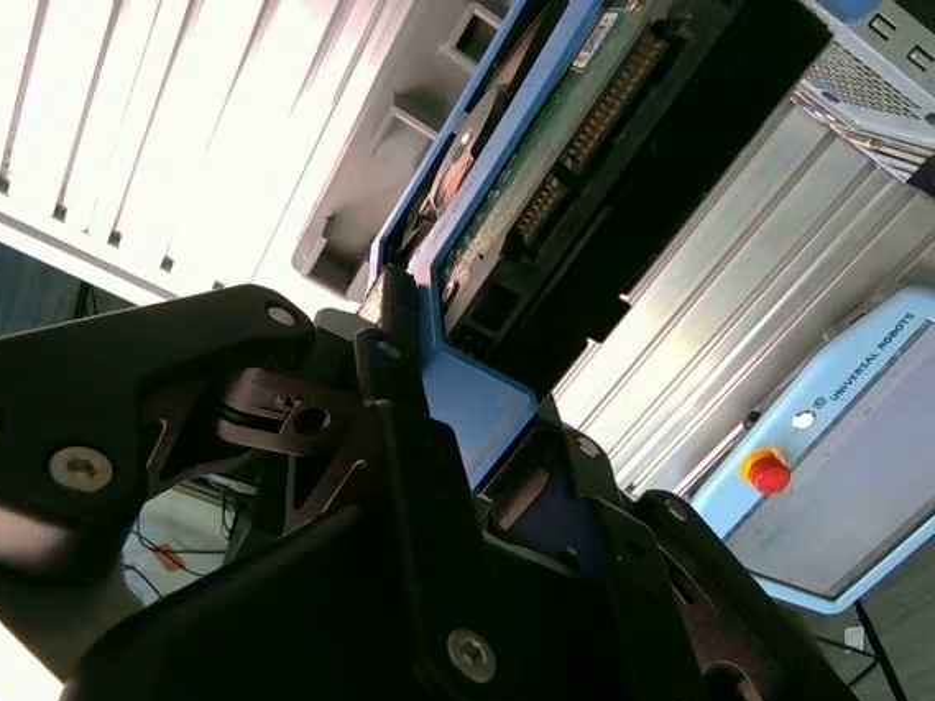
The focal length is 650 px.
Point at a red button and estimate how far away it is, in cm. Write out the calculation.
Location: (768, 475)
Endpoints: (754, 463), (785, 489)
Apparent size = √((785 − 754)² + (489 − 463)²) = 40 px
Physical size ≈ 3.1 cm
Depth = focal length × physical size / apparent size = 650 × 3.1 / 40 = 50.4 cm
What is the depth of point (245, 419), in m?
0.106
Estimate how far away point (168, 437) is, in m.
0.095
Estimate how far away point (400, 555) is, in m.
0.074
